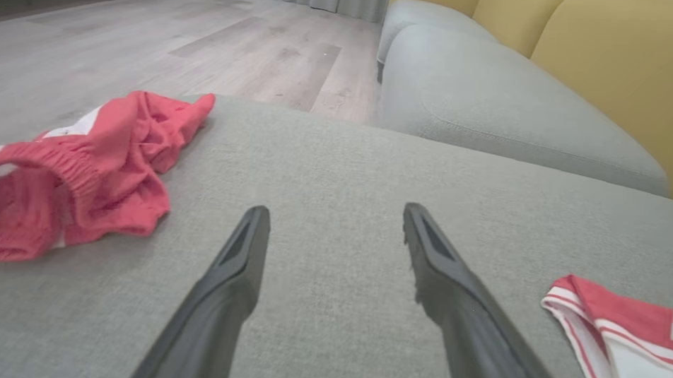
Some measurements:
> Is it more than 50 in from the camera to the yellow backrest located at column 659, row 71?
No
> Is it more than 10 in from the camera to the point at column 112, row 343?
No
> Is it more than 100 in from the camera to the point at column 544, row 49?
No
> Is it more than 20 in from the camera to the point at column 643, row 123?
Yes
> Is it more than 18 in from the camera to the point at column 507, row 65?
Yes
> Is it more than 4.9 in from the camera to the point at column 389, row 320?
Yes
